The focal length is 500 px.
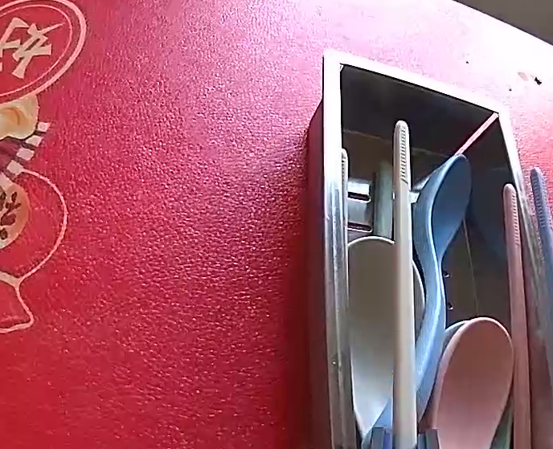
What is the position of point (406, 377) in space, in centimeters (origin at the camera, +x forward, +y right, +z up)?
(12.3, 3.4, -4.0)

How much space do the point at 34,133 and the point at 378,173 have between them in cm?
15.7

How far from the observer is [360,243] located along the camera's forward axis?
173 mm

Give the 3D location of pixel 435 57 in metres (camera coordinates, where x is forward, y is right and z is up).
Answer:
(0.295, 0.095, 0.110)

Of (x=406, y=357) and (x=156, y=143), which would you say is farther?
(x=156, y=143)

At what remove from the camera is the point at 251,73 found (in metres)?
0.243

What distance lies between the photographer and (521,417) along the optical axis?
15.9 centimetres

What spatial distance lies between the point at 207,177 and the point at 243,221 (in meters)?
0.025

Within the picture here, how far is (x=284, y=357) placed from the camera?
177 mm

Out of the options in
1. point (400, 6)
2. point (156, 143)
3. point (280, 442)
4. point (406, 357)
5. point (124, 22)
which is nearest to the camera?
point (406, 357)

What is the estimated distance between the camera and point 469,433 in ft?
0.519

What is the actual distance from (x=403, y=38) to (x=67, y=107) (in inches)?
7.98

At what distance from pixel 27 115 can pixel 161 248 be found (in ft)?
0.306

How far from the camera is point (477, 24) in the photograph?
33.6cm

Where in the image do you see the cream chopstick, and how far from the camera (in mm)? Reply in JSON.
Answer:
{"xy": [403, 295], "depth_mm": 138}

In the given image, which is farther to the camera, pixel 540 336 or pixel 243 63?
pixel 243 63

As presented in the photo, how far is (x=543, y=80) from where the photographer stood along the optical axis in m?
0.328

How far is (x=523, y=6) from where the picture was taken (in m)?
1.061
